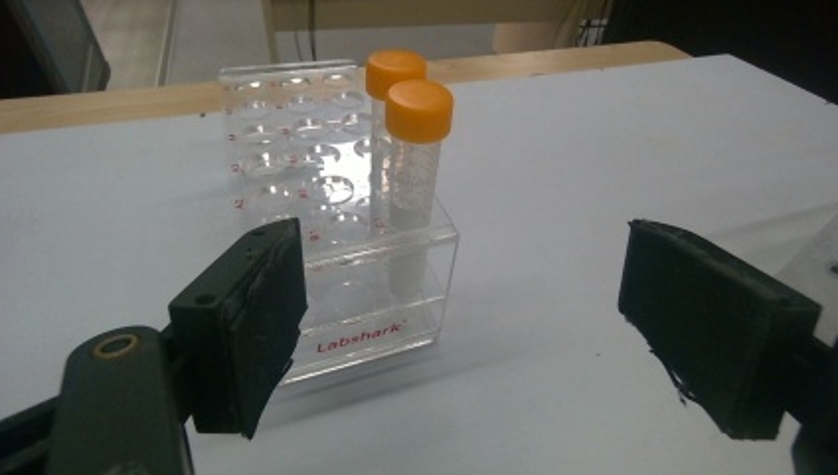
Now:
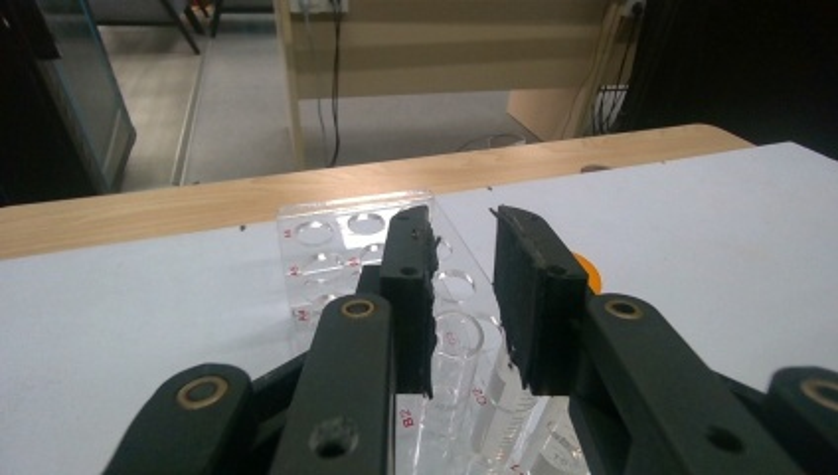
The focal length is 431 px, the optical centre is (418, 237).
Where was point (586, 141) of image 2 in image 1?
[537, 54]
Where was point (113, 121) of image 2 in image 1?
[85, 56]
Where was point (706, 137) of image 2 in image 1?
[654, 52]
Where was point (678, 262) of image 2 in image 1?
[590, 145]
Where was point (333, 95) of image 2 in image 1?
[309, 27]
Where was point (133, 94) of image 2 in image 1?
[104, 28]
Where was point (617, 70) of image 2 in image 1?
[601, 5]
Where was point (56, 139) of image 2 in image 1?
[25, 68]
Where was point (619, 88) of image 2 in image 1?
[602, 23]
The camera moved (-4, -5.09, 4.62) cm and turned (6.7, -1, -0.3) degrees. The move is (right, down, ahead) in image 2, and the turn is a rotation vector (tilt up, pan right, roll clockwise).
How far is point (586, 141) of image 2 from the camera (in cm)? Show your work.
Same point in image 1: (537, 54)
Lens distortion: small
Corrected for the turn = (537, 54) rotated by (-6.7, 1, 0.3) degrees = (541, 111)
Disparity in x = 541 - 586 = -45 px
Pixels from centre = 541 - 418 = 123 px
Depth = (focal length * move right - pixels from centre * move ahead) / disparity = (431 * (-4) - 123 * 4.62) / (-45) = (-1724 - 568.26) / (-45) = -2292.26 / (-45) = 50.9 cm
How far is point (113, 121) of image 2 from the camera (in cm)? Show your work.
Same point in image 1: (85, 56)
Lens distortion: small
Corrected for the turn = (85, 56) rotated by (-6.7, 1, 0.3) degrees = (111, 113)
Disparity in y = 113 - 121 = -8 px, too small to triangulate
Estimated depth ≈ 149.8 cm
